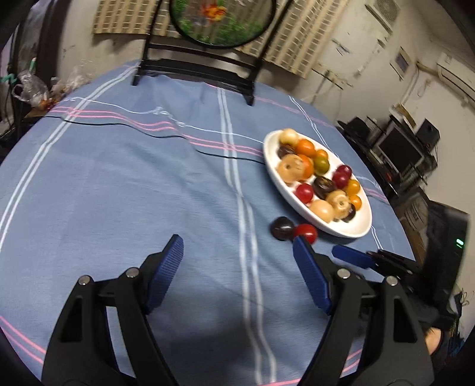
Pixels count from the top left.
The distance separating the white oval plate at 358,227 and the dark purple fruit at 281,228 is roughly 17.7cm.
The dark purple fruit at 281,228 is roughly 3.0cm across.
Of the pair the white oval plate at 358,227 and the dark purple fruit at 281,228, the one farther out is the white oval plate.
